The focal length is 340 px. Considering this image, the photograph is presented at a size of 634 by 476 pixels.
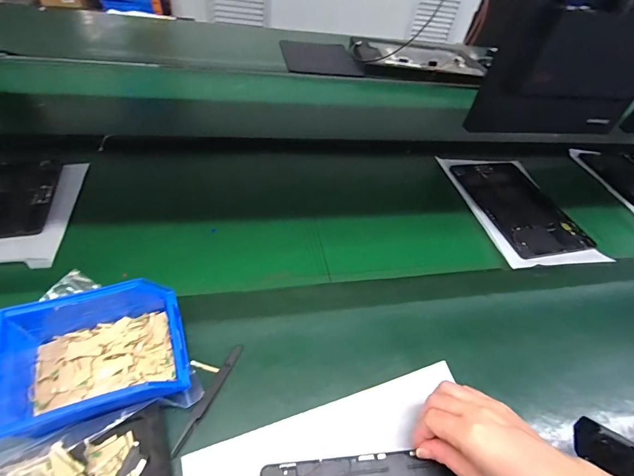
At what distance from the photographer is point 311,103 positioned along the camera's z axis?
87.6 cm

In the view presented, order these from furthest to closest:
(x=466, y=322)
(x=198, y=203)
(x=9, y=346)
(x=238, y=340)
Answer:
(x=198, y=203)
(x=466, y=322)
(x=238, y=340)
(x=9, y=346)

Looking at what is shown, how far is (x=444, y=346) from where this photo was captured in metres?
0.408

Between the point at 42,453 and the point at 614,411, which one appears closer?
the point at 42,453

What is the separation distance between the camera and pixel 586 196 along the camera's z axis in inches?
26.18

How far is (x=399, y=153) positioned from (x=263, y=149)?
0.294 metres

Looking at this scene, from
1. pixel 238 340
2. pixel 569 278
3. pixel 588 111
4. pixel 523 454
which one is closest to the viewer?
pixel 523 454

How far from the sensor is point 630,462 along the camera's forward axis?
0.889 ft

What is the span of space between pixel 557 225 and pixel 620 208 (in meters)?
0.159

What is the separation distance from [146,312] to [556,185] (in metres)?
0.766

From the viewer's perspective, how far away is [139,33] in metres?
1.078

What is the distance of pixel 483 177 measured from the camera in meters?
0.683

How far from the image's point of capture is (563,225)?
60.4 centimetres

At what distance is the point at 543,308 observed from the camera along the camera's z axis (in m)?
0.465

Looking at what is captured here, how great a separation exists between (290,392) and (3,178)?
0.536m

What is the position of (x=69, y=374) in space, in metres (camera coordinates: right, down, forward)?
(-0.233, 0.129, 0.317)

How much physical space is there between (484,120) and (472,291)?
40.9 centimetres

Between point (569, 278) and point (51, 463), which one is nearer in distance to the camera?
point (51, 463)

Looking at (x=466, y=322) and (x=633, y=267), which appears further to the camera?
(x=633, y=267)

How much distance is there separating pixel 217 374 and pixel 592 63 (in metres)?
0.803

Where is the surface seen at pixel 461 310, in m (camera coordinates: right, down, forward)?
(0.190, 0.096, 0.442)

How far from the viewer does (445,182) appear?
0.662 m

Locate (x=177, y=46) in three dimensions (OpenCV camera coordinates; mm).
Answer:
(-443, -606, 1067)
